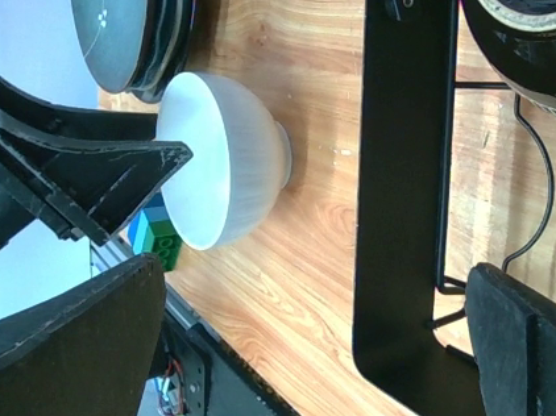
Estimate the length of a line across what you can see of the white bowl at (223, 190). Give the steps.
Real size: about 10.5 cm
Opposite edges: (219, 77), (231, 241)
Size in pixels = sqrt((231 - 219)^2 + (241 - 77)^2) = 164 px
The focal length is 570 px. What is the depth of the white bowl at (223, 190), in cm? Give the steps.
Distance from the camera = focal length * real size / size in pixels = 570 * 10.5 / 164 = 36.5 cm
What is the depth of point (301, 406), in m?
0.427
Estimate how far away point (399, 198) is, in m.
0.239
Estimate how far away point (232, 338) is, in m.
0.508
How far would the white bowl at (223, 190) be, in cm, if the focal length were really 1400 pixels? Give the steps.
Distance from the camera = focal length * real size / size in pixels = 1400 * 10.5 / 164 = 89.6 cm
